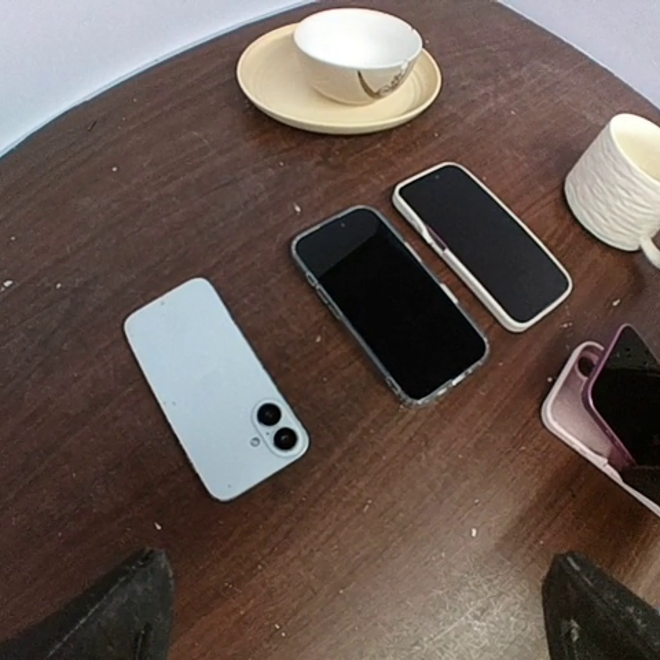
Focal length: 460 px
Relative to the white mug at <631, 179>, does the gripper go away from or toward it when sliding slightly right in the camera's view?
A: away from
B: toward
Answer: B
Suppose a sheet of paper hides the photo's right half. Would most of the phone case at <209, 381> be hidden?
A: no
B: yes
Answer: A
Which side of centre would the phone case at <209, 381> appear on in a copy of this photo wrongly mirrored left-to-right twice, left or right?
A: left
B: right
Answer: A
Is the strip of image to the left of the white mug narrower than the strip to its right?
A: no
B: yes
Answer: A
